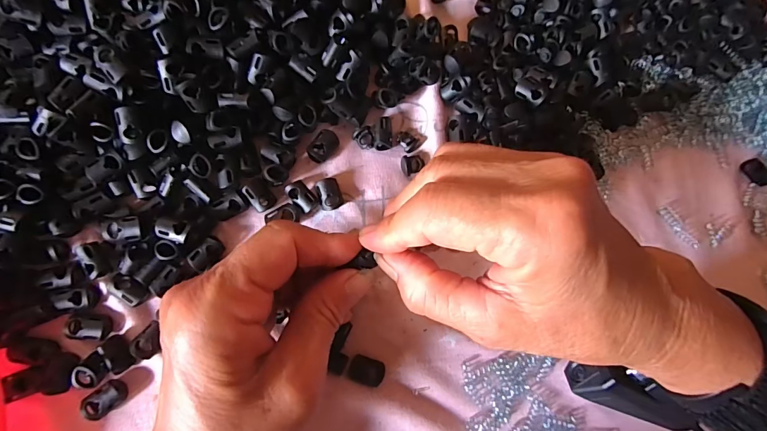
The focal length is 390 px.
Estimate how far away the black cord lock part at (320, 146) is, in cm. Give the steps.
Opposite edges: (334, 132), (312, 160)
True size ≈ 2.3 cm
Size in pixels = √((334 - 312)² + (160 - 132)²) = 36 px
Depth = focal length × true size / size in pixels = 390 × 2.3 / 36 = 24.9 cm
